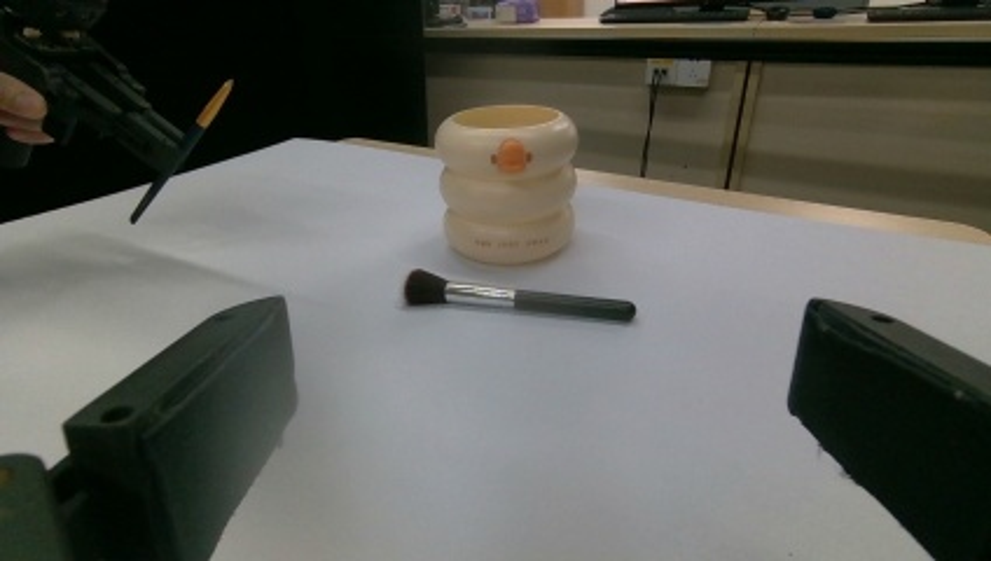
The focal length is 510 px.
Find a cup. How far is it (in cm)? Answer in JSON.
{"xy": [510, 178], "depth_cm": 33.7}
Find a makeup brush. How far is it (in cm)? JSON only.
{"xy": [522, 302], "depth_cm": 32.0}
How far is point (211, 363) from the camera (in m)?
0.067
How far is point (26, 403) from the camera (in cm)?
26.8
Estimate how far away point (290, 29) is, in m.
1.350
